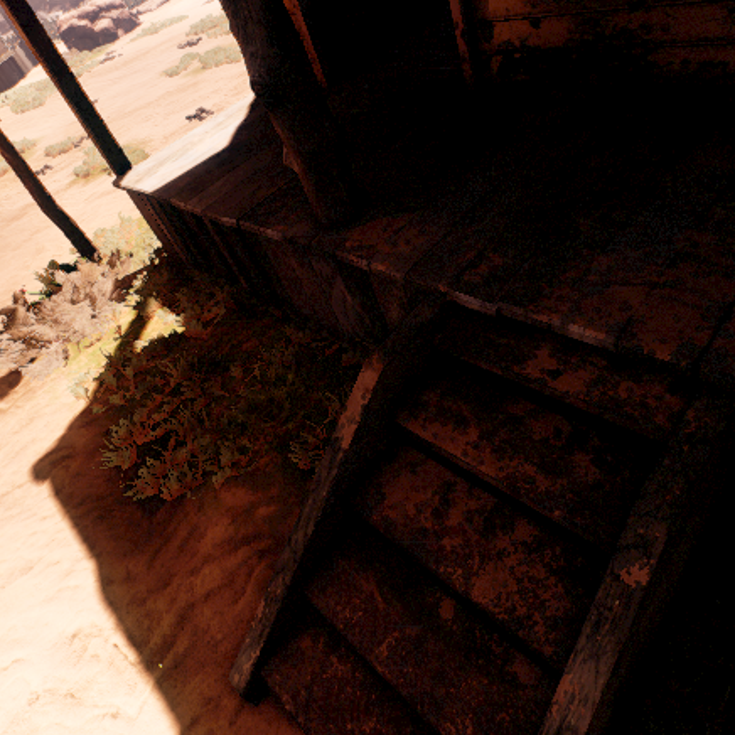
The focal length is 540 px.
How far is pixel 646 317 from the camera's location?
192 cm

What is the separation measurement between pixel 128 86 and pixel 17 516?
12.7m

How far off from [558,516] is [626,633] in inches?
16.3

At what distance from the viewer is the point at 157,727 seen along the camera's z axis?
256 cm

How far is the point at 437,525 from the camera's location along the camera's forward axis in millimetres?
2236

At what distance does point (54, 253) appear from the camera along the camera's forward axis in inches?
265

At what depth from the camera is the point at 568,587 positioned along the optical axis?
76.4 inches

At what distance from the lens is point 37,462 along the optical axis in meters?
4.06

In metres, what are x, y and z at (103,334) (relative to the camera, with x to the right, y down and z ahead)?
(-2.32, -0.31, 4.71)

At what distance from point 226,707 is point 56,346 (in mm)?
3561

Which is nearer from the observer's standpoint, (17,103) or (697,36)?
(697,36)

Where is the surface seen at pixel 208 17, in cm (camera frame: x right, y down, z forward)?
(-495, -1090, 1566)

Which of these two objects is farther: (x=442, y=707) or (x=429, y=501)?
(x=429, y=501)

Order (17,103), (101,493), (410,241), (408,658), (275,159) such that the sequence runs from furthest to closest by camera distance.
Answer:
(17,103) > (275,159) > (101,493) > (410,241) > (408,658)

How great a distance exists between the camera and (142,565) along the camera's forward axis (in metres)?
3.14

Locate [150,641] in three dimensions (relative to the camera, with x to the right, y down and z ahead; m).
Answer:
(-1.08, 1.34, 2.82)

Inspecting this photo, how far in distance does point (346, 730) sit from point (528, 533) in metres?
1.00

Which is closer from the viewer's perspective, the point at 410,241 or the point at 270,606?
the point at 270,606

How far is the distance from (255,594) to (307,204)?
7.26ft

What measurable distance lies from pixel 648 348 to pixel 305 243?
187 centimetres

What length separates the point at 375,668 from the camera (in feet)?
7.01

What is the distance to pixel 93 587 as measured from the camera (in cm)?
316

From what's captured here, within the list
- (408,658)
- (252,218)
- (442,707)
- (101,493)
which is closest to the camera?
(442,707)
